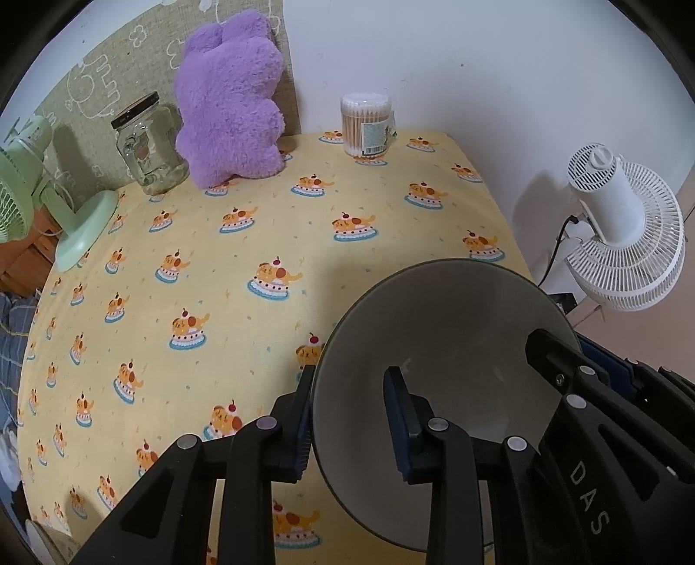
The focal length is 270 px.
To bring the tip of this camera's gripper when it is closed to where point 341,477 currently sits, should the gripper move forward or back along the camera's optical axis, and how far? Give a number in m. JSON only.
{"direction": "back", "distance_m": 0.048}

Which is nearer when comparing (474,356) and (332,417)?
(332,417)

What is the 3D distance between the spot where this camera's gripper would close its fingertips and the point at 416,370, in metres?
0.035

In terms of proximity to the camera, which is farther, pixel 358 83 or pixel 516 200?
pixel 516 200

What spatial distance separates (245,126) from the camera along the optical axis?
0.210 meters

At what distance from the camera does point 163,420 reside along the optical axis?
6.02 inches

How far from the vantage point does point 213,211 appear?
0.823ft

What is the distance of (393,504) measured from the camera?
0.088 metres

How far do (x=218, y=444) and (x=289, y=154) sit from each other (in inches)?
12.75

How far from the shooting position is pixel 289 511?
12.7 centimetres

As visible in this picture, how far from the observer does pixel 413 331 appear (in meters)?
0.128

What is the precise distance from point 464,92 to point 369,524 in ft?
1.509

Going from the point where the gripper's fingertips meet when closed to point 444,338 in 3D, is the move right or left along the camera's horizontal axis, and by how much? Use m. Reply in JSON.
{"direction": "right", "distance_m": 0.048}

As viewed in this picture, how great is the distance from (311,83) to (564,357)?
0.387 meters

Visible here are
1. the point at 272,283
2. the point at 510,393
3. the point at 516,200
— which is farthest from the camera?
the point at 516,200

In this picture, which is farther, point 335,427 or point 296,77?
point 296,77

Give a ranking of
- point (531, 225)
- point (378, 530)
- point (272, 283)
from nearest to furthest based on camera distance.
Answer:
point (378, 530) < point (272, 283) < point (531, 225)

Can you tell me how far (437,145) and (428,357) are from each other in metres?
0.297

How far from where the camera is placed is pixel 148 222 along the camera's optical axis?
256 mm

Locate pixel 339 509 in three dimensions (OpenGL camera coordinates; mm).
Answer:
(-7, -126, -128)

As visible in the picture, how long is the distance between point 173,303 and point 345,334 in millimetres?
183

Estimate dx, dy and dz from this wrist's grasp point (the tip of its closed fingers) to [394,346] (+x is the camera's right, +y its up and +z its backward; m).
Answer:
(0.021, 0.014, 0.004)

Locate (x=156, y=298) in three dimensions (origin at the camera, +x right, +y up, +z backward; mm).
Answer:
(-183, 5, -203)

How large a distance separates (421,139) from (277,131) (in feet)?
0.631

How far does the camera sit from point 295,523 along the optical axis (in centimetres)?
12.3

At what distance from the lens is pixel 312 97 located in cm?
28.1

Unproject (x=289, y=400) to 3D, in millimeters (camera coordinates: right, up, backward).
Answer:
(-22, -35, -90)
